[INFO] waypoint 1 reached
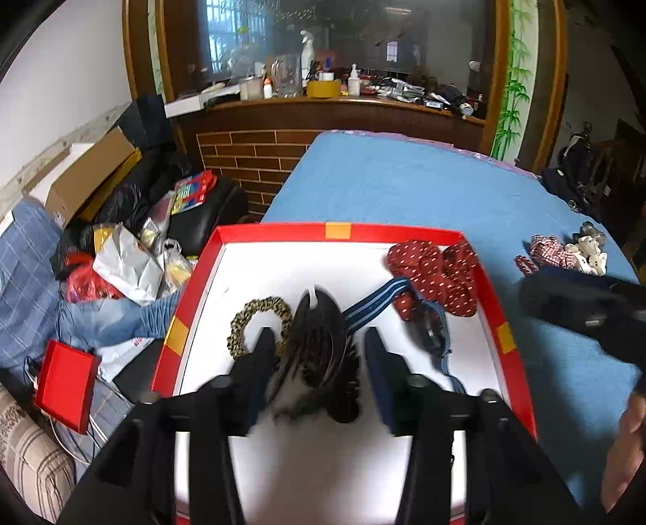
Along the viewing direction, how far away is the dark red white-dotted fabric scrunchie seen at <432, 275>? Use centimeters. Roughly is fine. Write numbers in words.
nineteen centimetres
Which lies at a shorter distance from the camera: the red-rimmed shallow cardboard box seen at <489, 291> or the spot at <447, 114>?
the red-rimmed shallow cardboard box seen at <489, 291>
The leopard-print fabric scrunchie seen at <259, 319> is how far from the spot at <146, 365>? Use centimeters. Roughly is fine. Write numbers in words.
fifty-five centimetres
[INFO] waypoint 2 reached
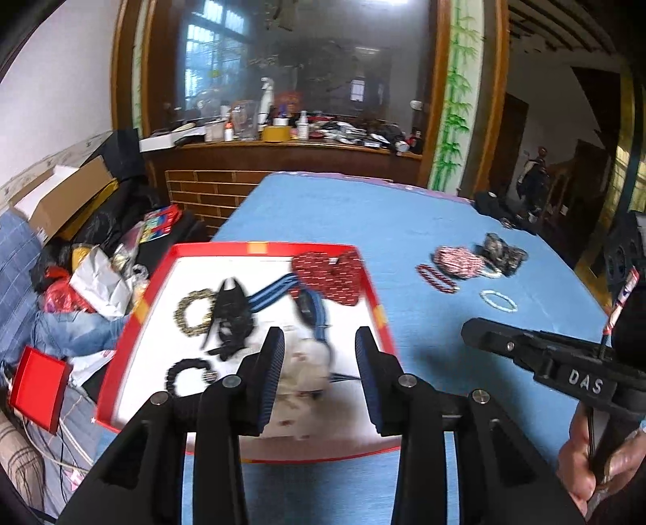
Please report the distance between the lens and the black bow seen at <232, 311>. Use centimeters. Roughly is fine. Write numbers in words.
twenty-two centimetres
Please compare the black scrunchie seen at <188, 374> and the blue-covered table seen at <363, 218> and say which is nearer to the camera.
the black scrunchie
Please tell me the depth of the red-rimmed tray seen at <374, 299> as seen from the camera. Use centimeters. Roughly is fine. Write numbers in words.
twenty-seven centimetres
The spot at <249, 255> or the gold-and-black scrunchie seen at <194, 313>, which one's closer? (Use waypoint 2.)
the gold-and-black scrunchie seen at <194, 313>
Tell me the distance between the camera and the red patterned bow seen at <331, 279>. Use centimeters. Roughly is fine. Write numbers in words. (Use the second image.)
twenty-eight centimetres
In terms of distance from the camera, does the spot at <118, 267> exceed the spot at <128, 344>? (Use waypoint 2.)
yes
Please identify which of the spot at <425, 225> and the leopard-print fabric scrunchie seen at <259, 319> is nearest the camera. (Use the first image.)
the leopard-print fabric scrunchie seen at <259, 319>
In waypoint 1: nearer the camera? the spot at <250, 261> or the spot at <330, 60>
the spot at <250, 261>
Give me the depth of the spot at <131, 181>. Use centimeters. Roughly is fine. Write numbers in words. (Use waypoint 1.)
sixty centimetres
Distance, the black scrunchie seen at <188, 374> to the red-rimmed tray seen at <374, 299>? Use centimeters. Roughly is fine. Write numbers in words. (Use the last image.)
twenty-one centimetres
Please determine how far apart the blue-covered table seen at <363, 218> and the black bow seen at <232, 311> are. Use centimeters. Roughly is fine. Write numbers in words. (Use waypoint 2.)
thirty-five centimetres
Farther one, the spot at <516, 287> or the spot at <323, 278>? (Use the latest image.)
the spot at <516, 287>
